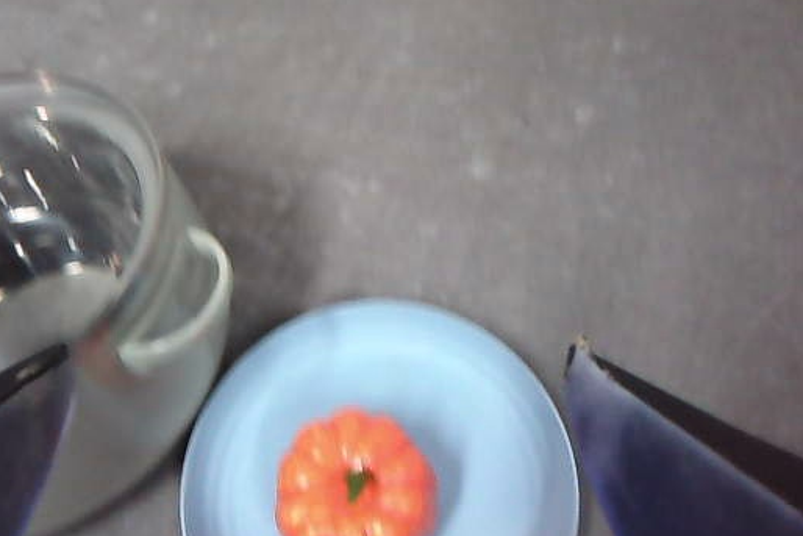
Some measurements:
Going by the hand-eye camera, the hand must shift toward the plate seen at (466,388) down.
Ignoring sideways offset, the plate seen at (466,388) is ahead of the fingertips along the gripper's pointing direction by 22.2 cm.
Relative to the gripper, the plate seen at (466,388) is on the right.
